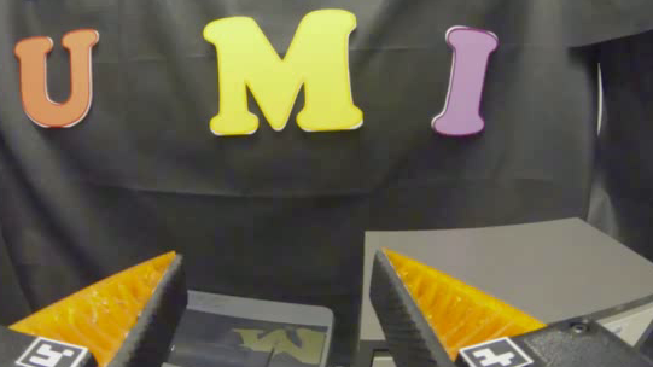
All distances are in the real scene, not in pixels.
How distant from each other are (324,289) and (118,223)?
615 mm

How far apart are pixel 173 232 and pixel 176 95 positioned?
1.400 ft

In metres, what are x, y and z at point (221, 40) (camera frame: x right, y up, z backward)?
(-0.250, 0.387, -0.844)

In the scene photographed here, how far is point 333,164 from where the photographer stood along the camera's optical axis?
93.5 cm

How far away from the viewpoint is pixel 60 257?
1.06 m

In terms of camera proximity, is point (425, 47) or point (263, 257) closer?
point (425, 47)

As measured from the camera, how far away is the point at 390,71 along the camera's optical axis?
0.87m

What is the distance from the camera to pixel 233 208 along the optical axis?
976 millimetres

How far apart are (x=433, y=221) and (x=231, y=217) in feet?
1.70

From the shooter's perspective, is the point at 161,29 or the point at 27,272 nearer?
the point at 161,29

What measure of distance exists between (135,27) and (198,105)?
0.30 m

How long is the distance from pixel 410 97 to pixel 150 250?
85.3 centimetres

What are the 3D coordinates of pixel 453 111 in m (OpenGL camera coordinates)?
(0.309, 0.186, -0.892)

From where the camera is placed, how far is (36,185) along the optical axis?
3.131 ft

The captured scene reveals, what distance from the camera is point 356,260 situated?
39.70 inches

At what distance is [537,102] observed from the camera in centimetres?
84.7

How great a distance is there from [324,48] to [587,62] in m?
0.67

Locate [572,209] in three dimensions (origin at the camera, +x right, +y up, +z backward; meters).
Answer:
(0.648, -0.116, -0.875)

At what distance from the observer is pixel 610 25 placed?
23.41 inches

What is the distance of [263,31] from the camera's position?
838 mm

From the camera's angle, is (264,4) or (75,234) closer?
(264,4)
